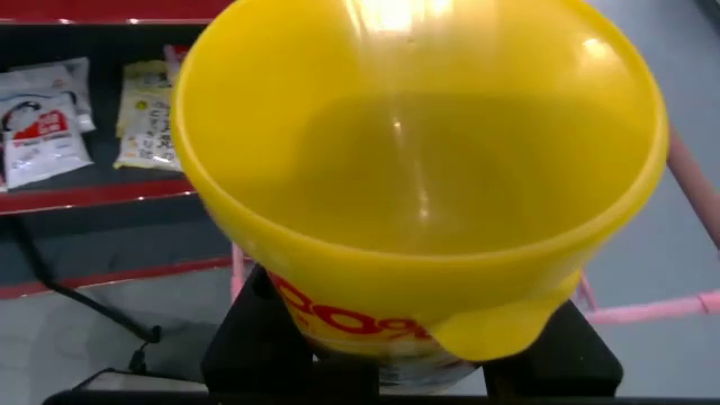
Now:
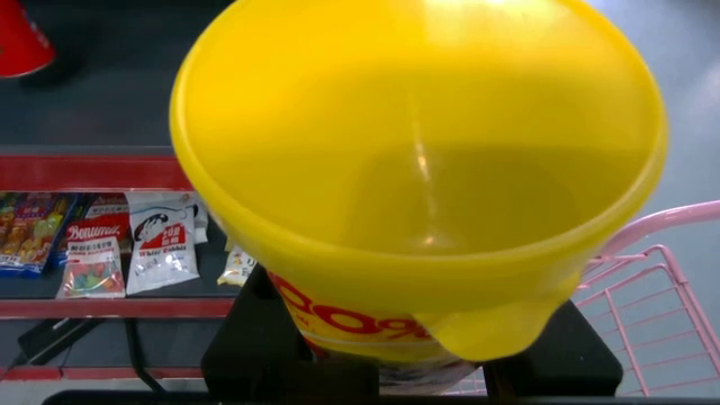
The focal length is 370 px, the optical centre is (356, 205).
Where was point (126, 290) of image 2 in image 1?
[7, 184]
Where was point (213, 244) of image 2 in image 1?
[104, 133]
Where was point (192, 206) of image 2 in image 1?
[68, 92]
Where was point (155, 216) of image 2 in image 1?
[24, 104]
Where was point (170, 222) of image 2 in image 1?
[44, 109]
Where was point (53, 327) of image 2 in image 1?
out of view
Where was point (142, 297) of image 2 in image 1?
[28, 189]
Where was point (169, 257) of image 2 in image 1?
[52, 145]
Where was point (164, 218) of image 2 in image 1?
[36, 106]
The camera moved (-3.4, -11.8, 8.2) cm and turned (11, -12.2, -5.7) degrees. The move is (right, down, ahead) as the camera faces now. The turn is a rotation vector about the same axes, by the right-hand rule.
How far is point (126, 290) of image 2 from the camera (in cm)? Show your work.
In image 1: (7, 184)
Lens distortion: small
Without the rotation = (7, 184) rotated by (-11, 12.2, 5.7) degrees = (132, 227)
Disparity in y = 227 - 290 = -63 px
Pixels from centre = 227 - 205 = 22 px
Depth = (focal length * move down - pixels from centre * move ahead) / disparity = (370 * (-11.8) - 22 * 8.2) / (-63) = (-4366 - 180.4) / (-63) = -4546.4 / (-63) = 72.2 cm
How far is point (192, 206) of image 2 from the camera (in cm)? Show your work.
In image 1: (68, 92)
Lens distortion: small
Without the rotation = (68, 92) rotated by (-11, 12.2, 5.7) degrees = (193, 155)
Disparity in y = 155 - 206 = -51 px
Pixels from centre = 155 - 205 = -50 px
Depth = (focal length * move down - pixels from centre * move ahead) / disparity = (370 * (-11.8) - (-50) * 8.2) / (-51) = (-4366 - (-410)) / (-51) = -3956 / (-51) = 77.6 cm
